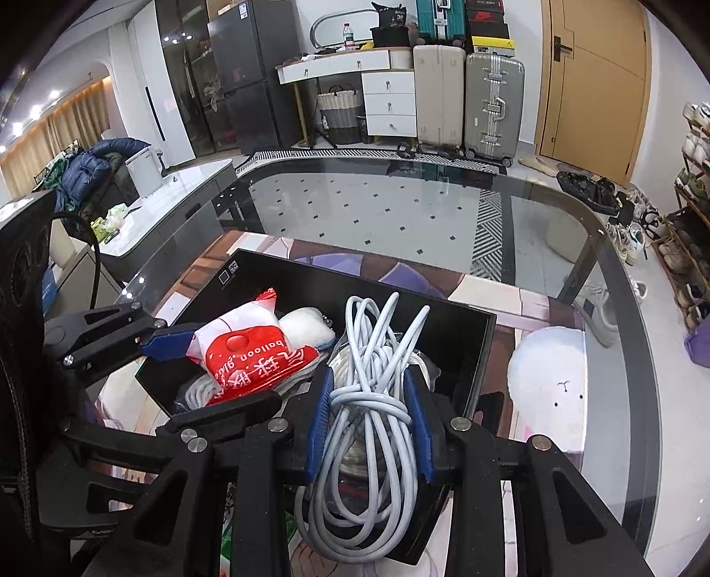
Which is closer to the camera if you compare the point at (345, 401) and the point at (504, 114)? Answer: The point at (345, 401)
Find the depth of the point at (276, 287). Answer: ~189 mm
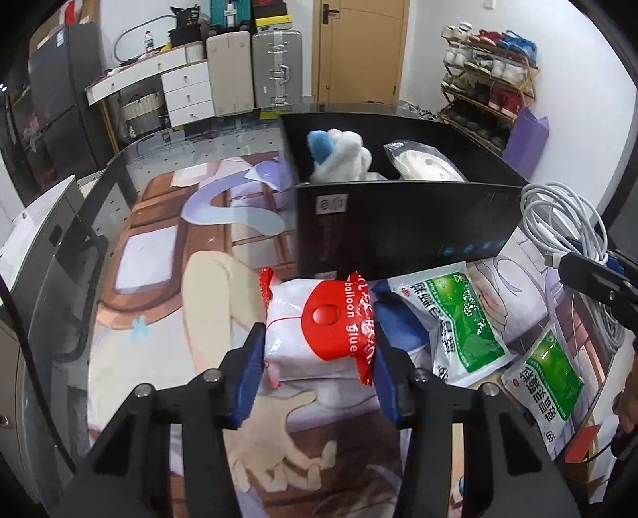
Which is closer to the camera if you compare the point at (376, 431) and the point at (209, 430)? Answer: The point at (209, 430)
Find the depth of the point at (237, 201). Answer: ~211 mm
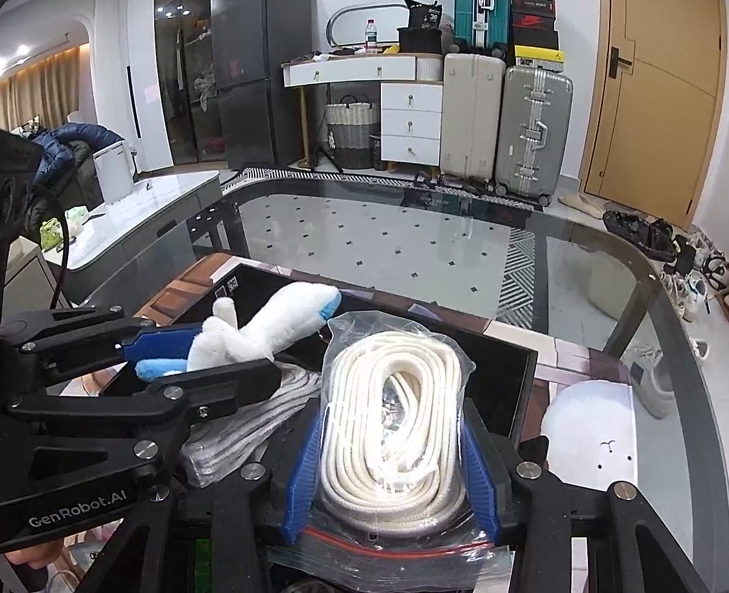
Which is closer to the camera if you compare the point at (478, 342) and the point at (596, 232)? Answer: The point at (478, 342)
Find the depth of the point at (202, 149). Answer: ~2382 mm
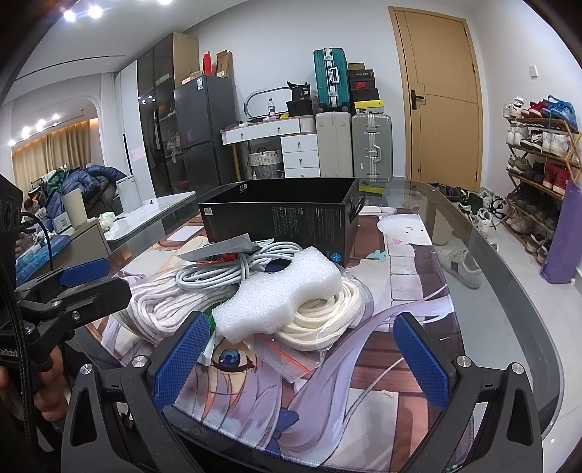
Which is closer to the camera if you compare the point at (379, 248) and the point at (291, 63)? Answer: The point at (379, 248)
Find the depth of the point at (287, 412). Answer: ~110 mm
